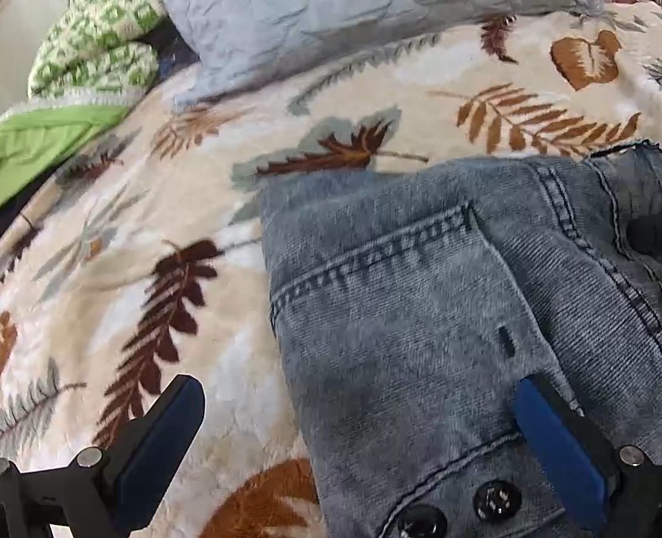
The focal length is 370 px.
Depth check: which is nearer the camera, pixel x=310, y=187 or pixel x=381, y=381? Answer in JSON. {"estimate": "pixel x=381, y=381"}
Work out how far pixel x=247, y=113 is from the camera's viewpoint. [inches] Answer in JSON. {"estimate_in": 15.0}
Estimate the distance from the camera to pixel x=618, y=458. [inches] Answer in JSON. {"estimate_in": 2.2}
please estimate depth for pixel x=295, y=181
[inches] Answer in JSON. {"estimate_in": 7.4}
